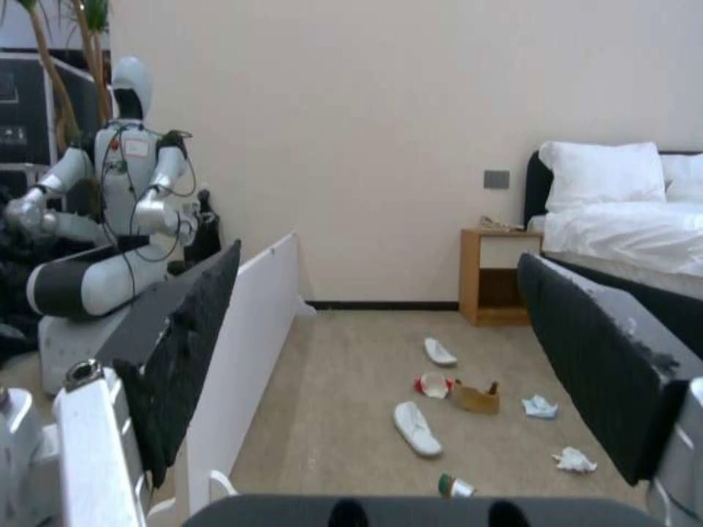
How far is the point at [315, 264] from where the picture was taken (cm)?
Approximately 245.6 cm

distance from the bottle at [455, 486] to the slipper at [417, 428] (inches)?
Approximately 10.9 in

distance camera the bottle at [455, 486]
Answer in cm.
Approximately 90.9 cm

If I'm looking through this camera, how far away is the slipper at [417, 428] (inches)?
Approximately 46.5 in

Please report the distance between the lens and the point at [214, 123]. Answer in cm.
Approximately 235.8 cm

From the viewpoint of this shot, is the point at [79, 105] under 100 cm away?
No

